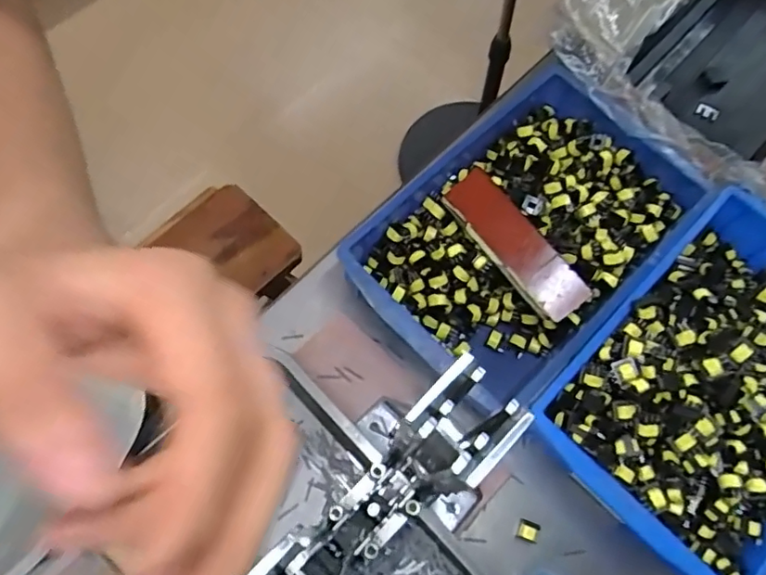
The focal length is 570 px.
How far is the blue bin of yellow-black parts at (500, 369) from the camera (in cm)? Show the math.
Opposite edges: (618, 124), (412, 349)
True span ≈ 34.0 cm
Span in pixels = sqrt((618 - 412)^2 + (349 - 124)^2) = 305 px
Distance = focal length * true span / span in pixels = 570 * 34.0 / 305 = 63.5 cm
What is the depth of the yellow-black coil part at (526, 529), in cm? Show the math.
Opposite edges: (517, 527), (538, 535)
True span ≈ 2.2 cm
Span in pixels = sqrt((538 - 517)^2 + (535 - 527)^2) = 22 px
Distance = focal length * true span / span in pixels = 570 * 2.2 / 22 = 57.0 cm
